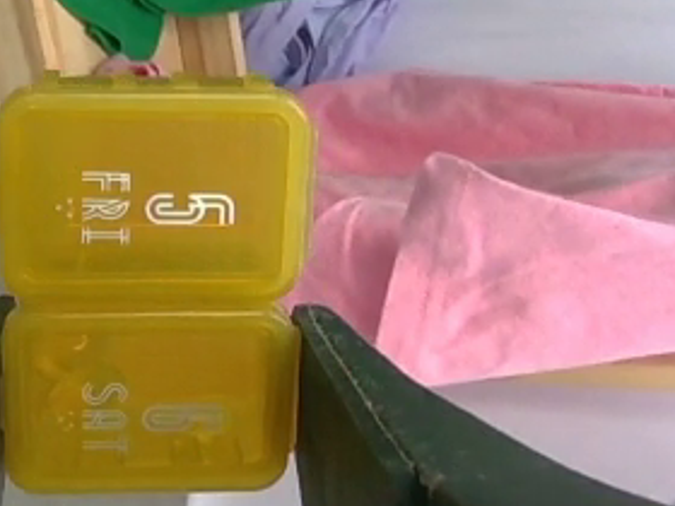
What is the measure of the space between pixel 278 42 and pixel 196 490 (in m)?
0.674

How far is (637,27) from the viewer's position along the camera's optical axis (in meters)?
0.779

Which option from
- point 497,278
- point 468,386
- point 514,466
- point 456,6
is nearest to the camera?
point 514,466

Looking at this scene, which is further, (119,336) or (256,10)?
(256,10)

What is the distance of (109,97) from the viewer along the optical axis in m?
0.114

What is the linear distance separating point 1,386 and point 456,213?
0.804 feet

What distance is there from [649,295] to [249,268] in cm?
24.9

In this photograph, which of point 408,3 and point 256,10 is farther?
point 408,3

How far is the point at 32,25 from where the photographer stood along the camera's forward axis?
50.1 cm

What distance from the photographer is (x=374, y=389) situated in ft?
0.352

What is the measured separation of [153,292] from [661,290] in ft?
0.845

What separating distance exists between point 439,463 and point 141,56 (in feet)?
1.988

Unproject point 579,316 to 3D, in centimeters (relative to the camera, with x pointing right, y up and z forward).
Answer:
(8.4, -2.2, 35.6)

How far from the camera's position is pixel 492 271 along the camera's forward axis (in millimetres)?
357

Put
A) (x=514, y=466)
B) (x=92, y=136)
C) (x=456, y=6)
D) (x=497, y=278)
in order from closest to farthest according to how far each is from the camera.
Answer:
(x=514, y=466)
(x=92, y=136)
(x=497, y=278)
(x=456, y=6)

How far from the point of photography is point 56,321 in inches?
4.70

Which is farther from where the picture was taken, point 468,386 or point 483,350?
point 468,386

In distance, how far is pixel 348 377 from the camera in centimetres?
11.3

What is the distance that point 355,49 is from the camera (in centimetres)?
80.3

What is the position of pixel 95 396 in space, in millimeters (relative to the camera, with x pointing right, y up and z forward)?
(-32, -19, 123)

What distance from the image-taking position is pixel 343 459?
10.6cm

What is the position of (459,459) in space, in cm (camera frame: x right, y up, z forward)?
(1.0, -1.8, 8.8)

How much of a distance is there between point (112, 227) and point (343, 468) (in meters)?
0.041
